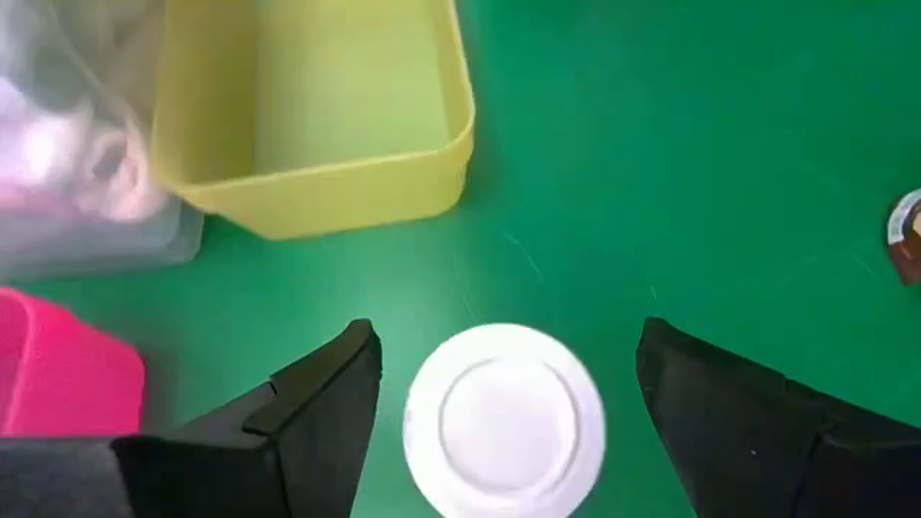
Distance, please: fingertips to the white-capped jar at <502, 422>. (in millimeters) ~21 millimeters
